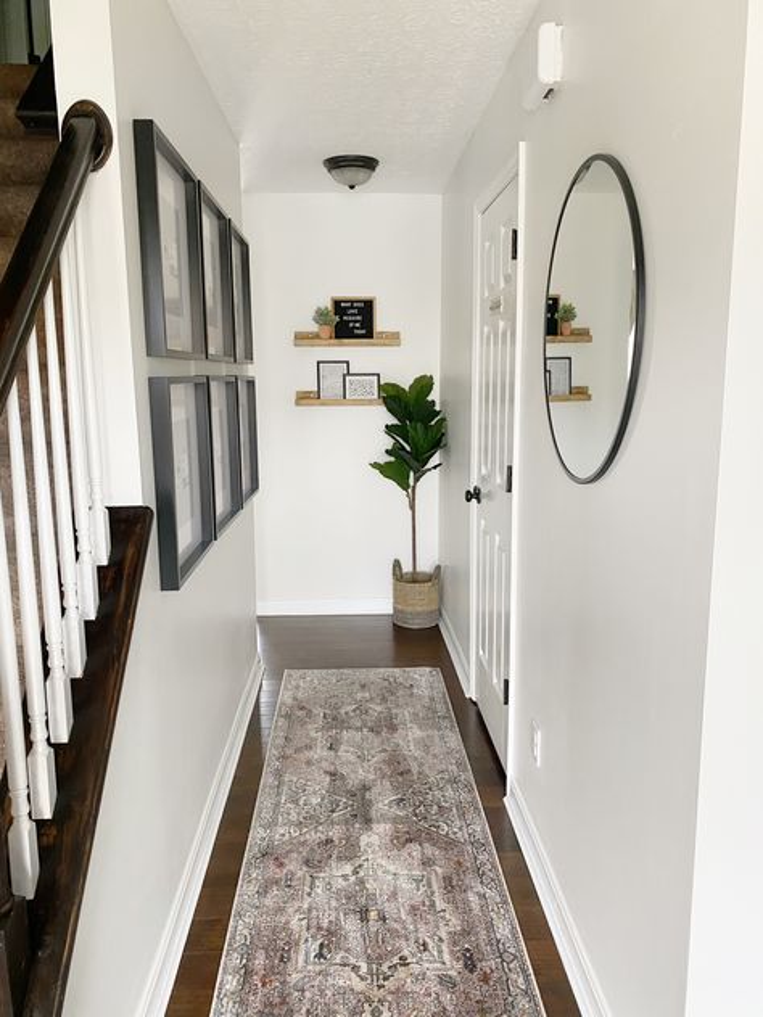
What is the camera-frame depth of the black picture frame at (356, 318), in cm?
448.4
